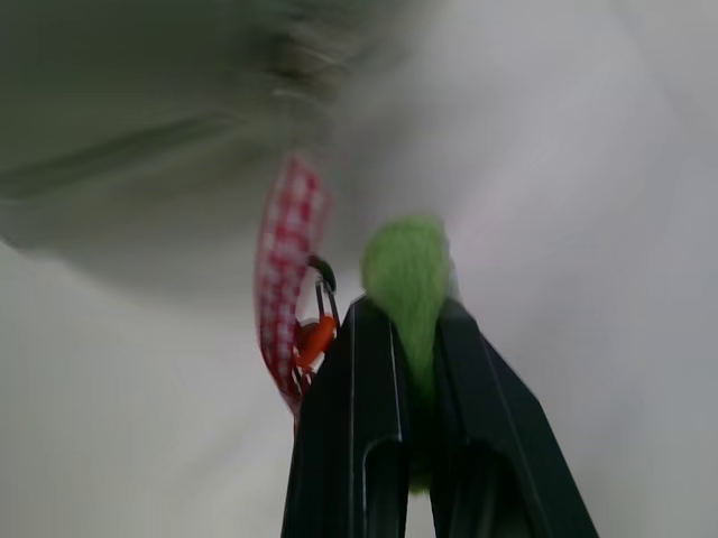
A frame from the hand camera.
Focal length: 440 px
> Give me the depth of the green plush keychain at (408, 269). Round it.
about 8 cm
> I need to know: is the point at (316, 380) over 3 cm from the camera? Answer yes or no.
yes
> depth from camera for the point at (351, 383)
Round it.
about 6 cm
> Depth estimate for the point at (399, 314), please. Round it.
about 7 cm
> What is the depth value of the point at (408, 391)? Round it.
about 7 cm
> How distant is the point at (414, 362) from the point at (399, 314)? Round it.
about 1 cm
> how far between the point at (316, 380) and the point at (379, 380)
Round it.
about 1 cm
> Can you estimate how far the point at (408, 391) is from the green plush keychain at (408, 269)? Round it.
about 2 cm
